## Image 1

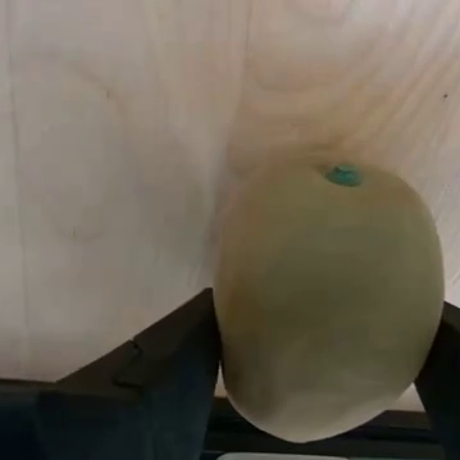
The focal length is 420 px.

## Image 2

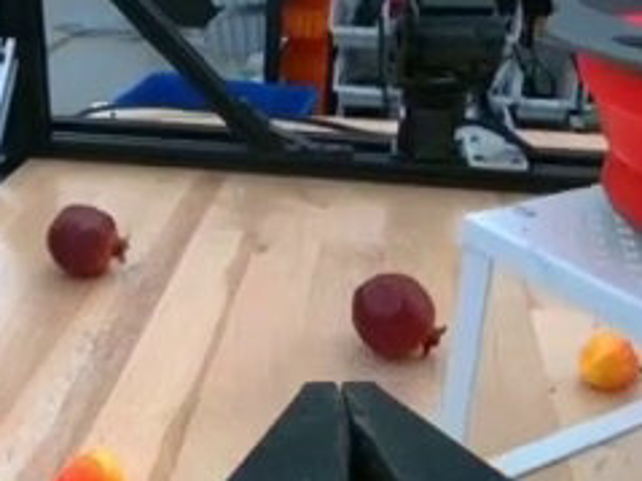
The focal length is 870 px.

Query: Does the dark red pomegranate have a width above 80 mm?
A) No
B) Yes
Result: A) No
